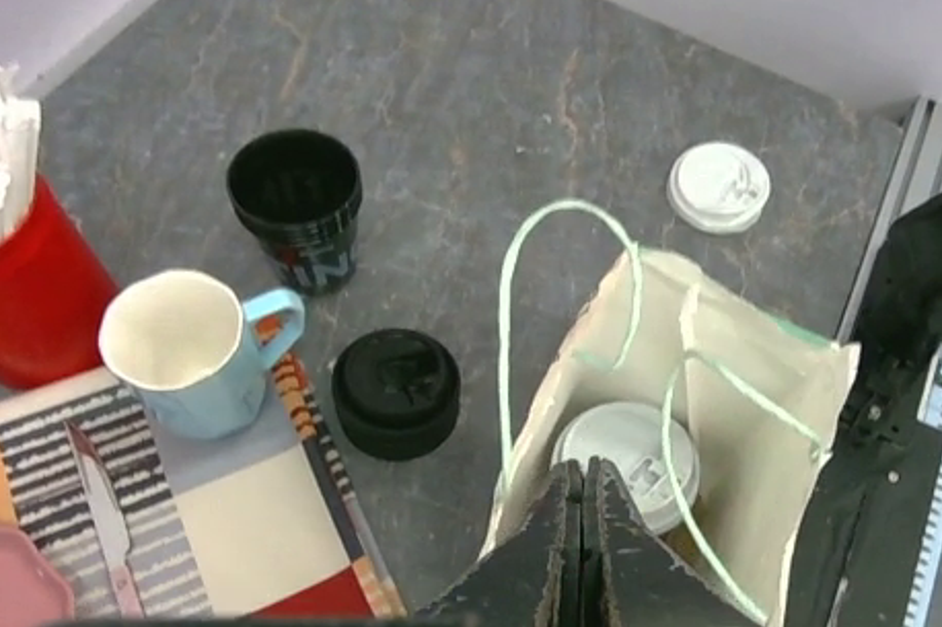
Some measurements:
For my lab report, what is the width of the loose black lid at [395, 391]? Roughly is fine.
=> 9 cm.
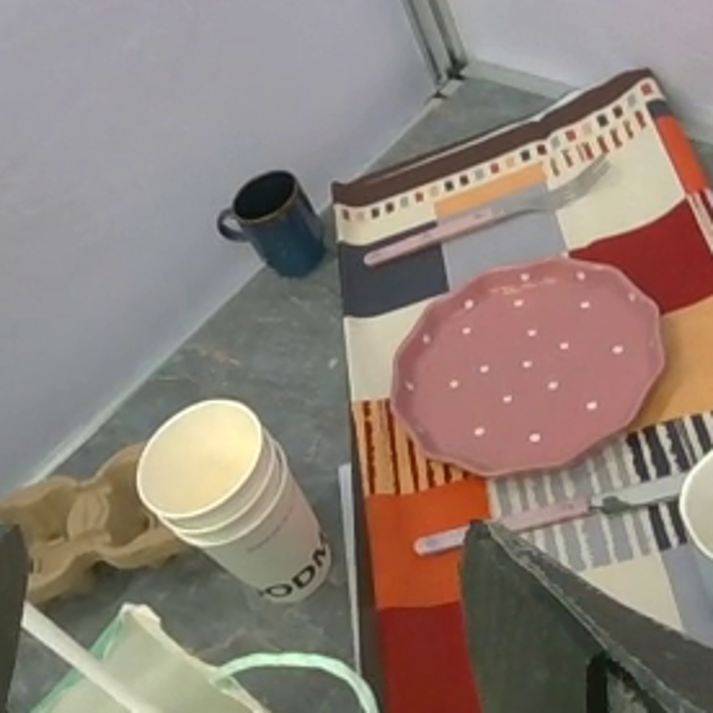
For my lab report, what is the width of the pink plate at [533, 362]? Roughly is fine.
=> 20 cm.
